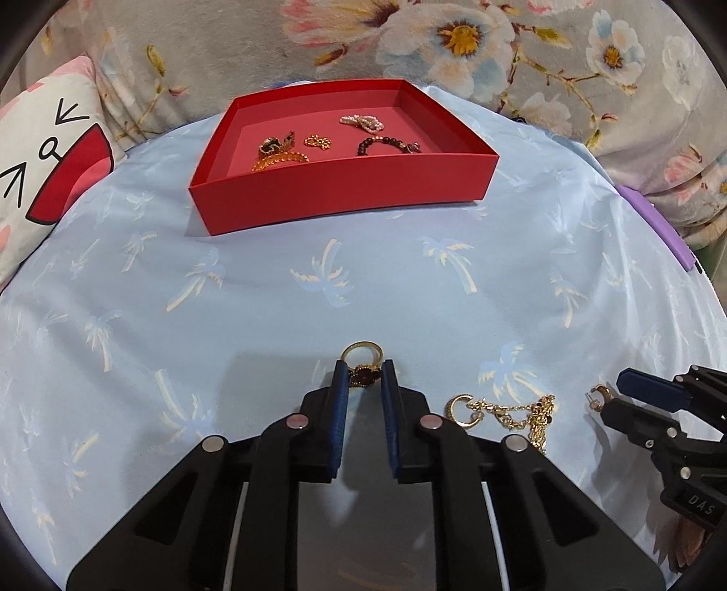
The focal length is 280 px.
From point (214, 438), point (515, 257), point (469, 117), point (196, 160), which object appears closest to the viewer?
point (214, 438)

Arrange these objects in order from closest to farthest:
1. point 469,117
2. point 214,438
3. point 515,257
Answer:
point 214,438, point 515,257, point 469,117

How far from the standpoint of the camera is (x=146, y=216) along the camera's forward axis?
0.689 feet

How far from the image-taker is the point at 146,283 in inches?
6.25

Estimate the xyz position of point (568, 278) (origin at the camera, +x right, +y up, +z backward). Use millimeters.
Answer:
(169, 14, -186)

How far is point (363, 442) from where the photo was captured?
0.110 metres

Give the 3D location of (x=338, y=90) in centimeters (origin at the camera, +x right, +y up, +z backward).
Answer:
(-3.5, 28.4, -31.1)

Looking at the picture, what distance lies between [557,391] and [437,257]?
0.119 meters

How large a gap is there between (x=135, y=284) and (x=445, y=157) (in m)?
0.251

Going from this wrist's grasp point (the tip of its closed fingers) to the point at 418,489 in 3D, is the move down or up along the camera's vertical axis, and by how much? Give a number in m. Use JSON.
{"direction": "down", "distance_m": 0.048}

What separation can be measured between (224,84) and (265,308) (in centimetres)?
41.4

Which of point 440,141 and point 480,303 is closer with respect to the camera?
point 480,303

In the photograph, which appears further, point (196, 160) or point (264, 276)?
point (196, 160)

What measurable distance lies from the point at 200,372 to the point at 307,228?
4.95 inches

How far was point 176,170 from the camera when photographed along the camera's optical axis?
255mm

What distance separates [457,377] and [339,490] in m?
0.079

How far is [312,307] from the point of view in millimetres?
155

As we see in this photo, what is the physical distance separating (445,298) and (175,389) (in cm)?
16.2

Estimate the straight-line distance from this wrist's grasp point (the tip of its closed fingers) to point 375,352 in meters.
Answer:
0.012

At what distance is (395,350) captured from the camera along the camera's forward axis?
141mm

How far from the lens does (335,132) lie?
0.965 ft

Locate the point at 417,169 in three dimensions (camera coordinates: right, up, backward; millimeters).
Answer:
(40, 93, -190)

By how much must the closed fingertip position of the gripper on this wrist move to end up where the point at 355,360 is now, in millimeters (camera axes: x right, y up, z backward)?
(-4, 3, -5)

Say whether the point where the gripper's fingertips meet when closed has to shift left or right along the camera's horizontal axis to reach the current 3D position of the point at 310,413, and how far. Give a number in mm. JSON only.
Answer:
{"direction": "left", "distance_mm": 18}

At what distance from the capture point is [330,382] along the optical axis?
0.128 m

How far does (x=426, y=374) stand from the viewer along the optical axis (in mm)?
133

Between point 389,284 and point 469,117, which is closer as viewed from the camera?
point 389,284
